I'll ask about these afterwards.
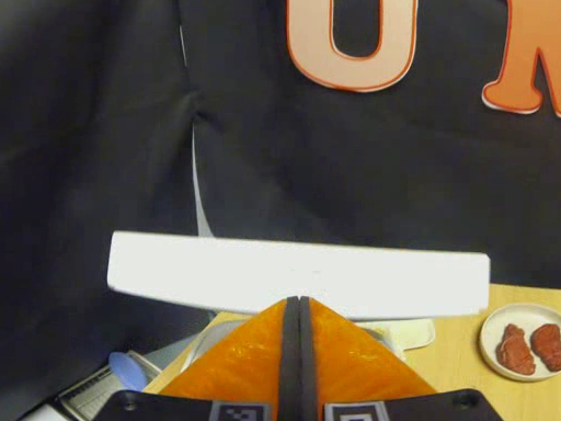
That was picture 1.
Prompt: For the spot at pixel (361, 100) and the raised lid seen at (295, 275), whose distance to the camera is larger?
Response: spot at pixel (361, 100)

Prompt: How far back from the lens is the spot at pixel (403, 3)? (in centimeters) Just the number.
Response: 50

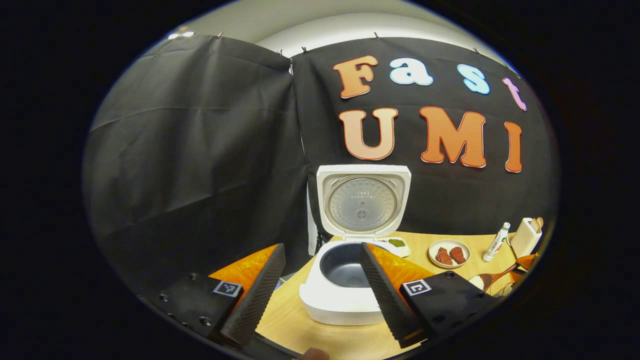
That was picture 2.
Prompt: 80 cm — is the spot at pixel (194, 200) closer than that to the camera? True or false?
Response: True.

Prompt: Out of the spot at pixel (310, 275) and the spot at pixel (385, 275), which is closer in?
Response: spot at pixel (385, 275)

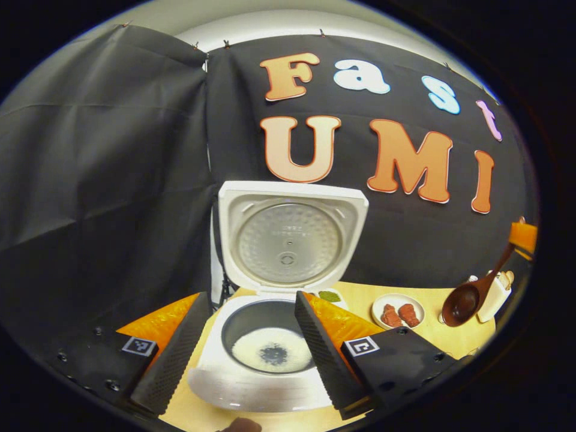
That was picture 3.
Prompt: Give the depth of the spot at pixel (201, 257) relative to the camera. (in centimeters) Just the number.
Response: 92

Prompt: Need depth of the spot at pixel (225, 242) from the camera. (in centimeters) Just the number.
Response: 32

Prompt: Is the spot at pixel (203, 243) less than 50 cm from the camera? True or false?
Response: False.

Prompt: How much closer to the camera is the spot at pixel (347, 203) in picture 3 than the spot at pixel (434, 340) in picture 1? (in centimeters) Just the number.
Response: 25

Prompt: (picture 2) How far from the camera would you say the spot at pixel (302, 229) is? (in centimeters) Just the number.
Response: 114

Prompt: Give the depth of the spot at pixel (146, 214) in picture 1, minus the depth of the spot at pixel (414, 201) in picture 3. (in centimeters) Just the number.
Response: 23

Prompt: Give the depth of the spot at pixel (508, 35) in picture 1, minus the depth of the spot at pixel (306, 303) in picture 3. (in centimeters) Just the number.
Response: 32

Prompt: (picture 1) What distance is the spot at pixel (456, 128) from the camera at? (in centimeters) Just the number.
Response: 59

